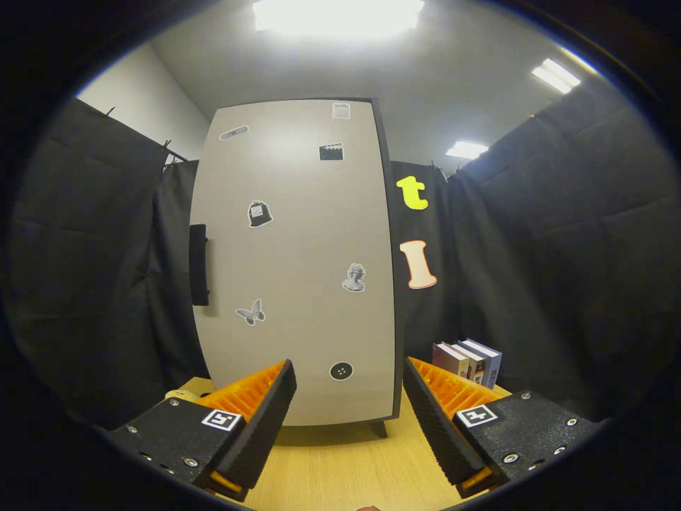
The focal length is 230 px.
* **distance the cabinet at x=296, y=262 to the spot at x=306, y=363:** 17.4 centimeters
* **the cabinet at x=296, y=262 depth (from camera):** 33.3 centimeters
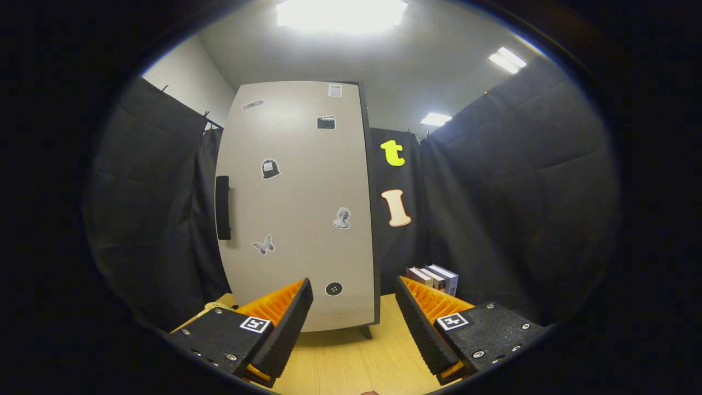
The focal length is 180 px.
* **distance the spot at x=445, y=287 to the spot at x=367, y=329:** 28.4 centimeters
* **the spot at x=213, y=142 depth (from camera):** 115.8 centimeters
